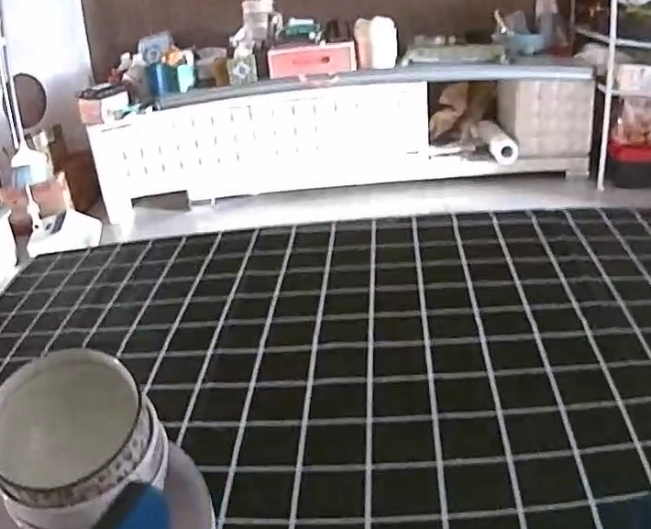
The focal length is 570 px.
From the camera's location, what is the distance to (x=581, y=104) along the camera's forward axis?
1.768m

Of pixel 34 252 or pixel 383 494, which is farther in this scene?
pixel 34 252

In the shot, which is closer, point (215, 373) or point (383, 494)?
point (383, 494)

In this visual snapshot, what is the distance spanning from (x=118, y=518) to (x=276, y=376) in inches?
15.46

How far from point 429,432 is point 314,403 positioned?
100 millimetres

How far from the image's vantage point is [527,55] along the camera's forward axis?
181.8cm

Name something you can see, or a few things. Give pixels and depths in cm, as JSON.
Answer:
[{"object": "bowls", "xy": [75, 438], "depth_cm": 28.5}]

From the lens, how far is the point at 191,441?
1.405 feet

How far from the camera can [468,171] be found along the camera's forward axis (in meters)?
1.901

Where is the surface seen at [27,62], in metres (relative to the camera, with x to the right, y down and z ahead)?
(-1.274, -0.867, 2.019)

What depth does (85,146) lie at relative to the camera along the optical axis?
2191mm

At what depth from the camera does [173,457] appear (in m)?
0.349

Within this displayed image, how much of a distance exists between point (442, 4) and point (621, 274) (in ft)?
5.480

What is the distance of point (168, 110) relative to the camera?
1.787 metres

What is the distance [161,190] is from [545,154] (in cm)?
137.5

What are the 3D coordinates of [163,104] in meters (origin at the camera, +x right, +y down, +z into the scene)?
(-0.548, -0.539, 1.772)

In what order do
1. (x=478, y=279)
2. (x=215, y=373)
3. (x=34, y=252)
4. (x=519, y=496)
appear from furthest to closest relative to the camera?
(x=34, y=252) > (x=478, y=279) > (x=215, y=373) > (x=519, y=496)

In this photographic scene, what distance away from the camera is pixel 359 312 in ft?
1.833
